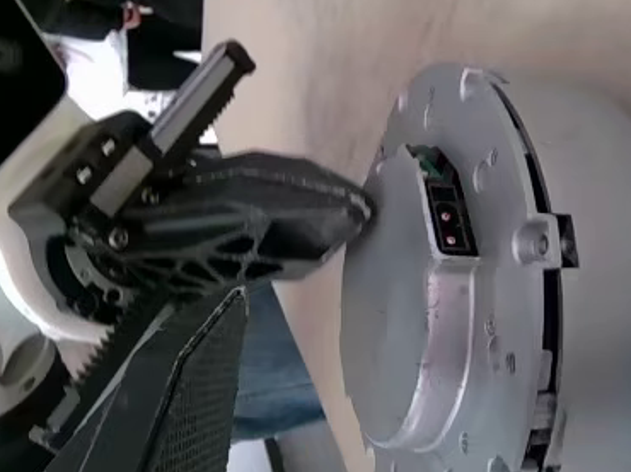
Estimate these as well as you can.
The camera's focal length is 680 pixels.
Query: In the actual world, the spot at pixel (91, 430) is how far from the smooth domed motor housing at (618, 300), in cm? A rough figure will do. Don't use digits.
Result: Seven centimetres
Query: how far away is the spot at pixel (492, 382) from the camera in this shot
I need it in cm. A rough figure will do. Don't use digits.
Result: Nine centimetres
Query: Give me the direct distance from the spot at pixel (14, 195) to the spot at pixel (492, 382). I need it in cm. A rough figure will do. Don't use digits.
Result: Twelve centimetres
Query: Estimate the distance from the camera to the smooth domed motor housing at (618, 300). I need it in cm. A rough figure will do. Don't use digits.
Result: Nine centimetres
Query: What's the camera's distance to the spot at pixel (91, 430), in cm? A rough figure will do. Don't use digits.
Result: Seven centimetres
Query: Report the depth value at the spot at pixel (386, 288). I need it in cm. A rough figure will do. Don't use digits.
Result: Twelve centimetres
Query: The spot at pixel (555, 184) closer than 5 centimetres to the lens?
Result: No
